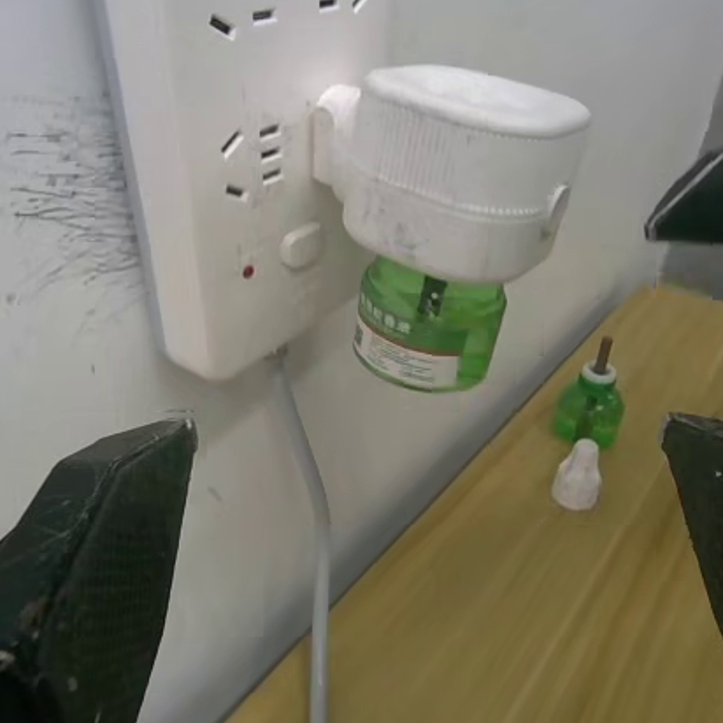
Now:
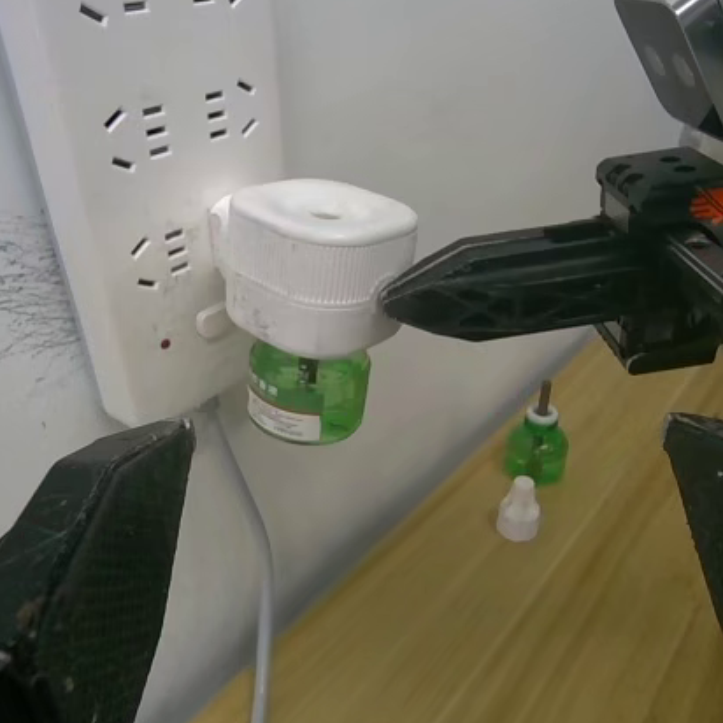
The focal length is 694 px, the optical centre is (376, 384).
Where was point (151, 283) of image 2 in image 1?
[240, 192]
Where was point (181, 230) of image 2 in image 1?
[277, 126]
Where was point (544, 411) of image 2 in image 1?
[602, 369]
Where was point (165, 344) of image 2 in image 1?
[248, 272]
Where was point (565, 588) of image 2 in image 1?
[635, 560]
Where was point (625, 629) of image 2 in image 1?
[704, 604]
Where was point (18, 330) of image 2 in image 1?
[69, 248]
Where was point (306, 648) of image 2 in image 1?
[362, 627]
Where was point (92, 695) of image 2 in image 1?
on the gripper
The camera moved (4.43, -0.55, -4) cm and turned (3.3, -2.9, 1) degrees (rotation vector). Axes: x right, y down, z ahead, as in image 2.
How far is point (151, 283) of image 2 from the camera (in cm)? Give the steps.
Match in image 1: (240, 192)
Lens distortion: small
Without the rotation = (240, 192) rotated by (-3.3, 2.9, -1) degrees = (275, 238)
Parallax in x = 275 - 151 = 124 px
Pixels from centre = 275 - 376 = -101 px
Depth = (focal length · move right - pixels from centre · move ahead) / parallax = (694 · 4.43 - (-101) · (-4)) / 124 = (3074.42 - 404) / 124 = 2670.42 / 124 = 21.5 cm
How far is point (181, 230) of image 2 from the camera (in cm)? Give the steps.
Match in image 1: (277, 126)
Lens distortion: small
Without the rotation = (277, 126) rotated by (-3.3, 2.9, -1) degrees = (310, 173)
Parallax in x = 310 - 181 = 129 px
Pixels from centre = 310 - 376 = -66 px
Depth = (focal length · move right - pixels from centre · move ahead) / parallax = (694 · 4.43 - (-66) · (-4)) / 129 = (3074.42 - 264) / 129 = 2810.42 / 129 = 21.8 cm
